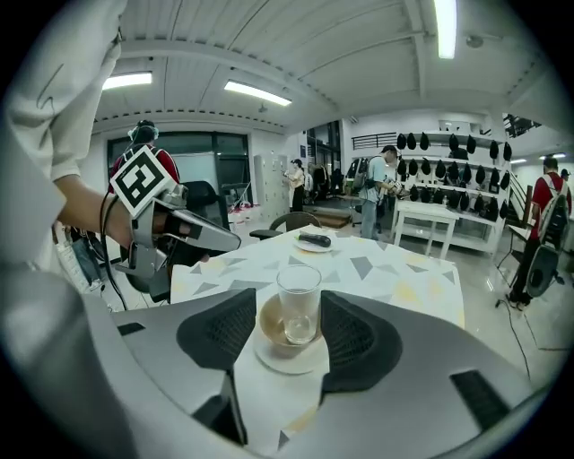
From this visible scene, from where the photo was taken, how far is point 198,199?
2.545 feet

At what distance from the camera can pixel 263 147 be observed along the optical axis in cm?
366.0

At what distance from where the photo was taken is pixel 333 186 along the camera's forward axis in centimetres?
462.0

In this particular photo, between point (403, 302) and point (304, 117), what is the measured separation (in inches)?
170.57

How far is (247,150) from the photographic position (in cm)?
363.0

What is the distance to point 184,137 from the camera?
8.265 ft

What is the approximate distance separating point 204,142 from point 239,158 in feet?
3.53

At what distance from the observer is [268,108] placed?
2621 mm

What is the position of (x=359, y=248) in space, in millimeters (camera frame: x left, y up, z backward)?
(-273, -93, -487)

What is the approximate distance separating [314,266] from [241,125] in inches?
156.90

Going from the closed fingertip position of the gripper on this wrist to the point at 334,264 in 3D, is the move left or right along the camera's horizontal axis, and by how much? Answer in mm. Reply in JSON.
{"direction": "right", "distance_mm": 157}

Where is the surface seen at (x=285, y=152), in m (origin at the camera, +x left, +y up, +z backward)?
(0.090, 2.349, -4.140)

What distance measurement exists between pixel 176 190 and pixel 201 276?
326 millimetres

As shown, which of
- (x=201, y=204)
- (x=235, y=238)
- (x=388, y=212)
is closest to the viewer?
(x=235, y=238)

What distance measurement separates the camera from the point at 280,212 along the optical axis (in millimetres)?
3975

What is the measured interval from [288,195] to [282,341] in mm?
4025

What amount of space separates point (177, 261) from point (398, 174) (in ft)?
8.78

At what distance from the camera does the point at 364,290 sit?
289 millimetres

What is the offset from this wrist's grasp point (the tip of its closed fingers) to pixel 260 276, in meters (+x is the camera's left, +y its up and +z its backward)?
(0.075, -0.100, -0.274)

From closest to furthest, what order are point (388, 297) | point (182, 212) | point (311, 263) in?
1. point (182, 212)
2. point (388, 297)
3. point (311, 263)

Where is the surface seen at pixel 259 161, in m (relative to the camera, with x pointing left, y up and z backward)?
(0.770, 1.685, -3.411)

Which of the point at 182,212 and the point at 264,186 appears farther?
the point at 264,186

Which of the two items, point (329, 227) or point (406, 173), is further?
point (329, 227)

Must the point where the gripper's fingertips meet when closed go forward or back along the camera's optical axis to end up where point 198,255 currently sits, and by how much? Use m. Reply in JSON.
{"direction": "forward", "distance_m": 0.081}

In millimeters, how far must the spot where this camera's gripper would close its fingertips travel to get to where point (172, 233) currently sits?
152

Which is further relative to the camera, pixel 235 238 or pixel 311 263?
pixel 311 263

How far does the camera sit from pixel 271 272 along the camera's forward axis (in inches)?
15.74
